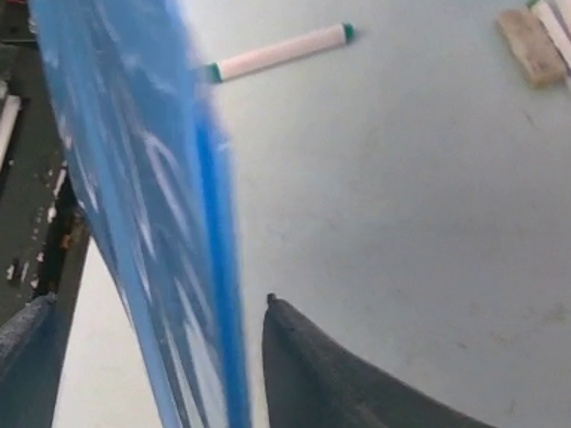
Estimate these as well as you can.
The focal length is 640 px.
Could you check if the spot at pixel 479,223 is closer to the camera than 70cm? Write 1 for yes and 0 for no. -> 1
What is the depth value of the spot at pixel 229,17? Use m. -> 0.465m
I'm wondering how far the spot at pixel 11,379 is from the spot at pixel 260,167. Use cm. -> 31.7cm
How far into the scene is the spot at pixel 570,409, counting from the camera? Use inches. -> 13.6in
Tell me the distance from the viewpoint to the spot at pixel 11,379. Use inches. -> 4.0in
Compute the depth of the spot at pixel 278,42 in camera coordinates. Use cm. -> 45.2cm
